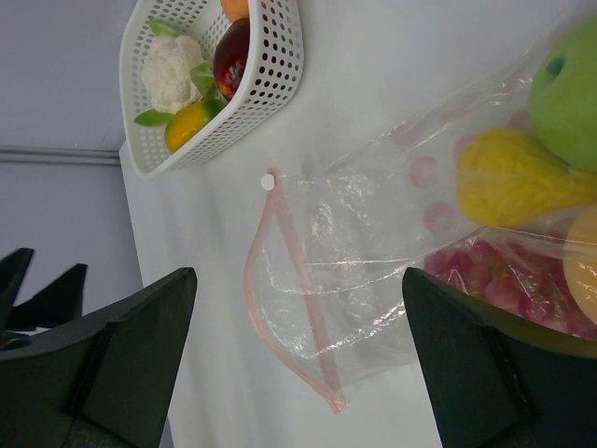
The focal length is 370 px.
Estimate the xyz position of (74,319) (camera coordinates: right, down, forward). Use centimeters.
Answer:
(-26.4, 10.6, 41.8)

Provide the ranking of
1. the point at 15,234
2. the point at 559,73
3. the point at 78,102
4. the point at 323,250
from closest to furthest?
1. the point at 559,73
2. the point at 323,250
3. the point at 78,102
4. the point at 15,234

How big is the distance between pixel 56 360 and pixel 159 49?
1.683ft

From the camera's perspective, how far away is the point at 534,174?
20.0cm

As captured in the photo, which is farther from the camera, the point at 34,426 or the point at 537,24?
the point at 537,24

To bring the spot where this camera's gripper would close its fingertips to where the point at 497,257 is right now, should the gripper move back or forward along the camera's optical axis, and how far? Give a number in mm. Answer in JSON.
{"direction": "forward", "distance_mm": 96}

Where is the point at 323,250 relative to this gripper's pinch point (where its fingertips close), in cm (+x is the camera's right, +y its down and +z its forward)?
(2.4, 0.5, 24.7)

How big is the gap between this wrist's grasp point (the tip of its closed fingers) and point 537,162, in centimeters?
15.2

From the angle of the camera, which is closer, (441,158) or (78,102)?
(441,158)

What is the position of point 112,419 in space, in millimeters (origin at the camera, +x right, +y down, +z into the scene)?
(-45, 45, 85)

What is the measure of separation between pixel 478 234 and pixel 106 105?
2.365 feet

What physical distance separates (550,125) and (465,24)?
135mm

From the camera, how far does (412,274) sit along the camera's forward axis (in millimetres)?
140

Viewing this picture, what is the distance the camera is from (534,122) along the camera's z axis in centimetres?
19.5

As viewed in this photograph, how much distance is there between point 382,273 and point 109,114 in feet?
2.199

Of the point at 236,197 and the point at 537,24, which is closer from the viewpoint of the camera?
the point at 537,24

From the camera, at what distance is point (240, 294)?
52.2 cm

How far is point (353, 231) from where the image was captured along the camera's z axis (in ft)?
1.195

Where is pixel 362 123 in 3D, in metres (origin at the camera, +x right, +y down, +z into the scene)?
(0.057, -0.099, 0.347)

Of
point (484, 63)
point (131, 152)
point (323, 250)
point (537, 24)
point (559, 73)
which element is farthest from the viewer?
point (131, 152)

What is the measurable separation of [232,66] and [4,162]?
2.205 feet

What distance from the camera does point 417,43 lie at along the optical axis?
0.300 m

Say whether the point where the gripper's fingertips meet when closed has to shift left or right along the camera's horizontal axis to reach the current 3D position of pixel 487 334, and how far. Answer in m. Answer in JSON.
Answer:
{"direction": "right", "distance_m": 0.044}

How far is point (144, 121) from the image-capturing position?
0.535 meters

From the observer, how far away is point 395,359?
0.338 metres

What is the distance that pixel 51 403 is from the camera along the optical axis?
6.5 centimetres

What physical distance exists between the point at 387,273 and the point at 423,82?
16.7 cm
